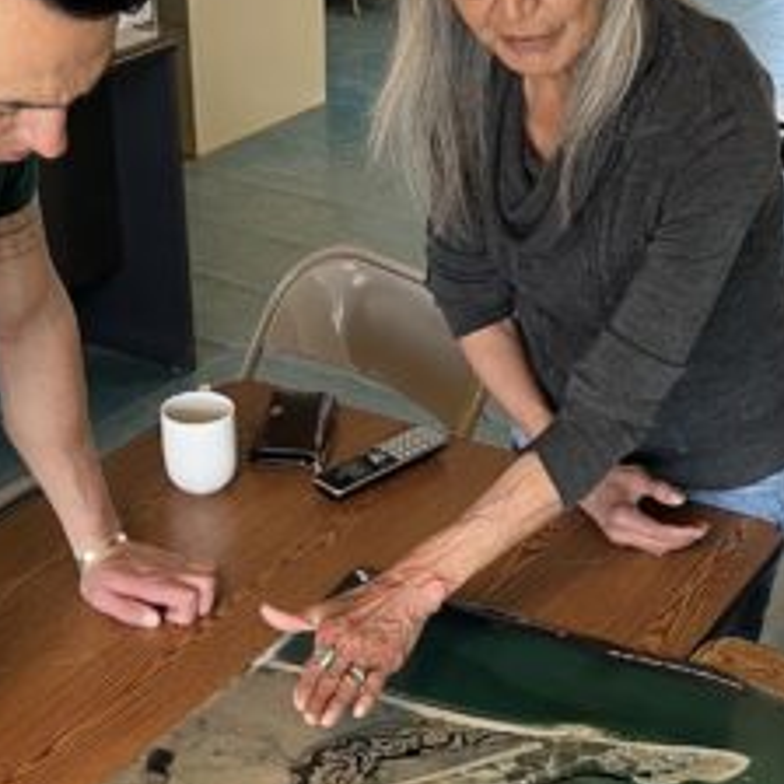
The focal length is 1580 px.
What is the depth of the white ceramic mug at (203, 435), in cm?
157.8
